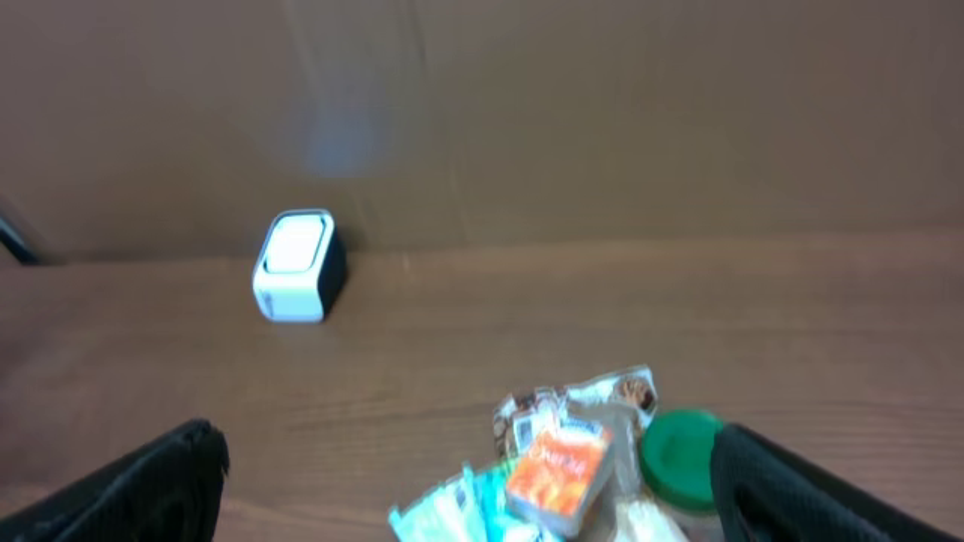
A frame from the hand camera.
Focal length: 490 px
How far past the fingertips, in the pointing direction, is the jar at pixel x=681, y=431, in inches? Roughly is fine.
That'd be 7 inches.
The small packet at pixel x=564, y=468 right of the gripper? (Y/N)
Y.
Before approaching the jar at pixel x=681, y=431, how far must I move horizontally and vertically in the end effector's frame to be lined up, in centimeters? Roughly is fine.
It's 14 centimeters right and 17 centimeters down.
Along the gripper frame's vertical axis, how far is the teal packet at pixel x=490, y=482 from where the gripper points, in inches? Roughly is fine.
You'd move 8 inches down.
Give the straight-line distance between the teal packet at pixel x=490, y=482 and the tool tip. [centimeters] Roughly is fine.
That's about 28 centimeters.
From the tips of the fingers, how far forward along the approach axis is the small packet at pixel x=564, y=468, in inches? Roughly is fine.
Something like 7 inches.
